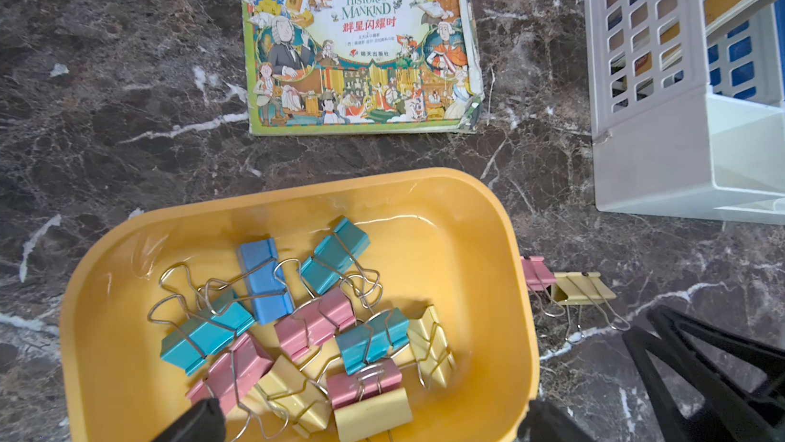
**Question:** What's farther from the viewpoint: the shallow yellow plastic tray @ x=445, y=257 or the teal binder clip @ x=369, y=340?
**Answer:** The shallow yellow plastic tray, it's more distant.

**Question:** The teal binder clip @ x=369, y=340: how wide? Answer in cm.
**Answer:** Approximately 2.7 cm.

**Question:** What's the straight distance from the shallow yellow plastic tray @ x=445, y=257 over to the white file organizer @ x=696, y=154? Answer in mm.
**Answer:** About 187 mm apart.

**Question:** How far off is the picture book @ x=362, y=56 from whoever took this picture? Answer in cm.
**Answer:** The camera is 25.3 cm from the picture book @ x=362, y=56.

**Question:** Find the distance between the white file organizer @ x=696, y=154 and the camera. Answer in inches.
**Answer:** It's 8.9 in away.

